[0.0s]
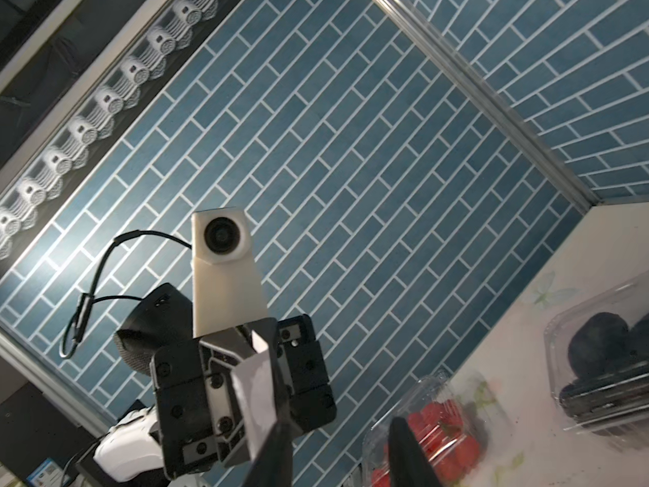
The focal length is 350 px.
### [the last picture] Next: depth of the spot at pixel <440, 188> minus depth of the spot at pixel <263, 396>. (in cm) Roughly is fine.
By about 60 cm.

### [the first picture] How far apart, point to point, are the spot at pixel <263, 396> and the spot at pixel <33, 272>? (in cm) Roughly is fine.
80 cm

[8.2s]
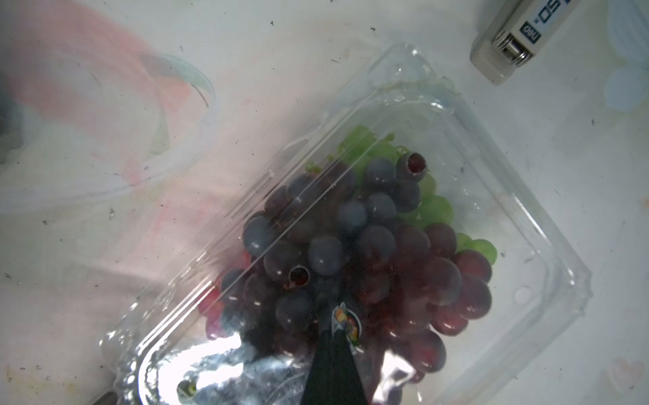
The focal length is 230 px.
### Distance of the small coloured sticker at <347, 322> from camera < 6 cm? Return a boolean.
false

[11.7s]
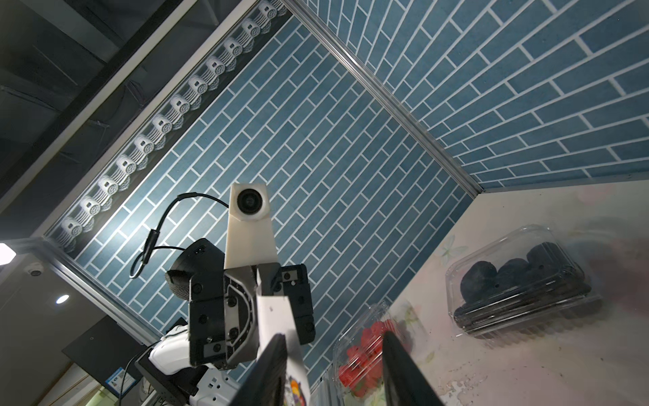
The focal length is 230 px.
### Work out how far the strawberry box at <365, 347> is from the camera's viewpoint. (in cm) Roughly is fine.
Maybe 54 cm.

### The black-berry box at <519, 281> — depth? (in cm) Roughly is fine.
Roughly 35 cm from the viewpoint.

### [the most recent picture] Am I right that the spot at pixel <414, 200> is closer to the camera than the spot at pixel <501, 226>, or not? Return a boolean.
false

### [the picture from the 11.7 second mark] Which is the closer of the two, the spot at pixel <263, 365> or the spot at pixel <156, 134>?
Looks like the spot at pixel <263, 365>.

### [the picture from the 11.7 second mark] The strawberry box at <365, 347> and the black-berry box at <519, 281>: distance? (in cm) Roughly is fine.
The distance is about 34 cm.

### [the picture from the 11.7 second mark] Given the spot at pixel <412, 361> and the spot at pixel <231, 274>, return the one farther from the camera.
The farther one is the spot at pixel <231, 274>.

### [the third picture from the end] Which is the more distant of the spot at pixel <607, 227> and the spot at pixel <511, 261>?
It's the spot at pixel <511, 261>.

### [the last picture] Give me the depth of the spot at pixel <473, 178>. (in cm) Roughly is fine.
Around 77 cm.

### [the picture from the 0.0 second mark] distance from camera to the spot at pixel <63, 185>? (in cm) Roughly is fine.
Estimated at 72 cm.

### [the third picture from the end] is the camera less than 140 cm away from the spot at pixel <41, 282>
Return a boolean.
true

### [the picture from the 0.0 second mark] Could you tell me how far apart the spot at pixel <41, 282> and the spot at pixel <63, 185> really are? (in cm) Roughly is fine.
My estimate is 19 cm.

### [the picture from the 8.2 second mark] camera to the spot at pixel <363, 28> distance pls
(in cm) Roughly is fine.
It's roughly 17 cm from the lens.

